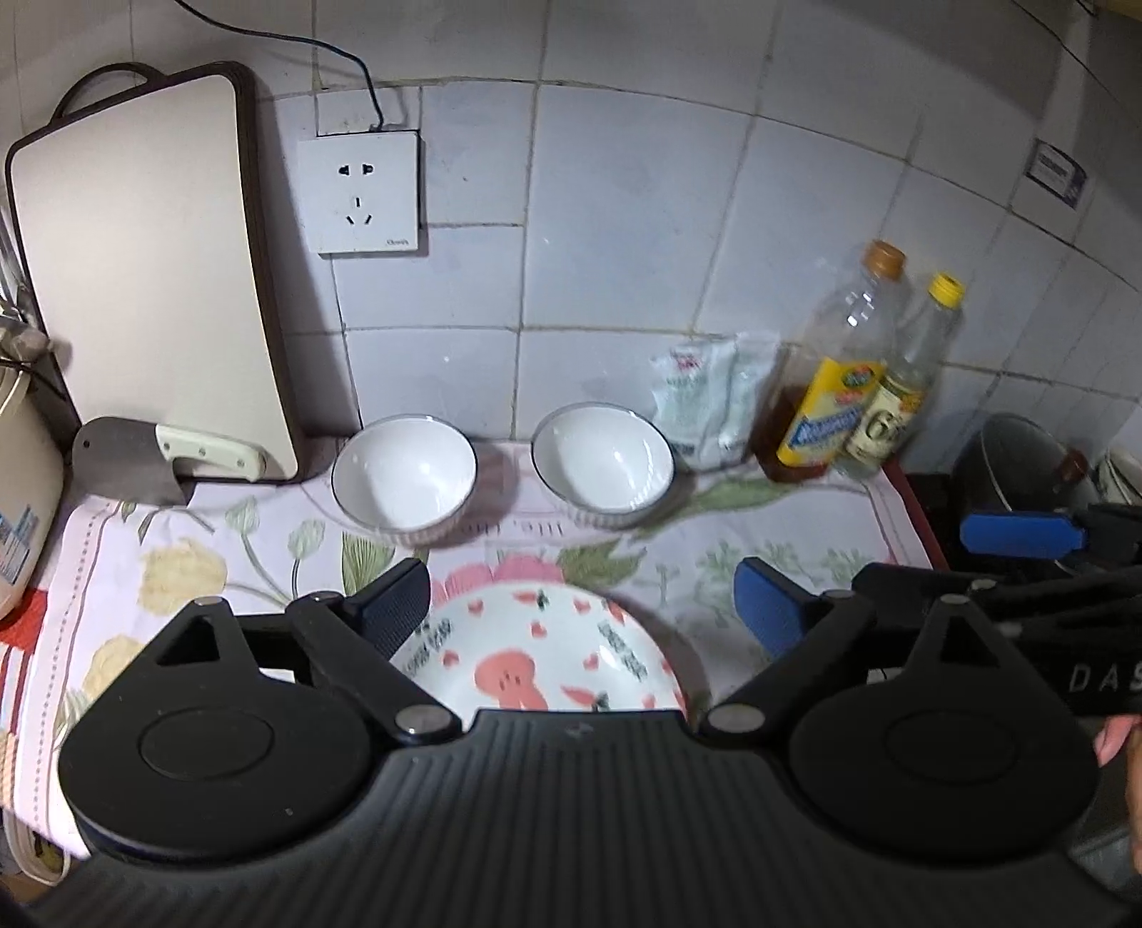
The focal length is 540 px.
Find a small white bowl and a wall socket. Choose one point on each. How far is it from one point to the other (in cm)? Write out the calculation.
Small white bowl: pixel (600, 459), depth ~ 48.3 cm
Wall socket: pixel (362, 178), depth ~ 31.3 cm
Gap across the image ~ 25.8 cm
Depth gap = 48.3 - 31.3 = 17.0 cm
Total distance = sqrt(gap across the image**2 + depth gap**2) = sqrt(25.8**2 + 17.0**2) = 30.9 cm
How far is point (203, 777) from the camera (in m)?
0.040
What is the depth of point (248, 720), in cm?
5.2
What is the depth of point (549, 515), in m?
0.462
